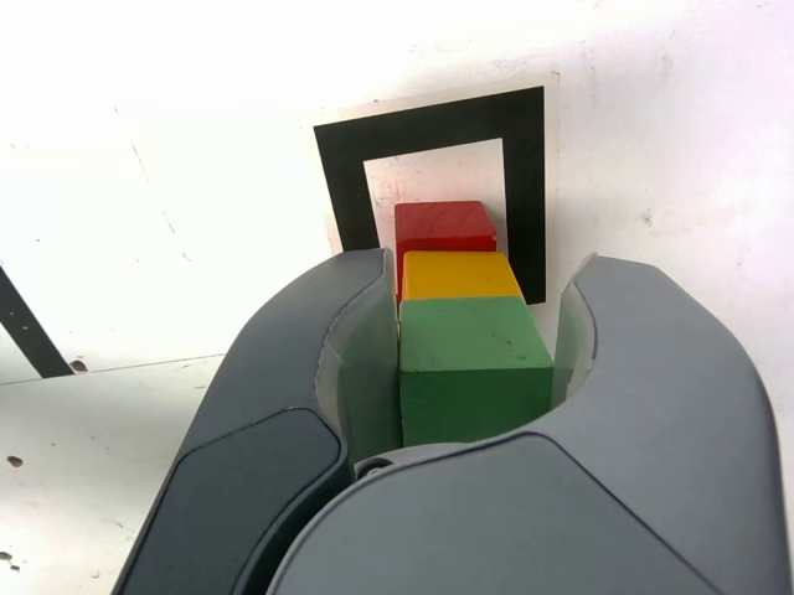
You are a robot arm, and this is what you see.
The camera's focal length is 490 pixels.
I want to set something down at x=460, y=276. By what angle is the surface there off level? approx. 86°
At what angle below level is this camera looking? approx. 59°
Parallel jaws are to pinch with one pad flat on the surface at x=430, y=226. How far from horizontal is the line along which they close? approx. 1°
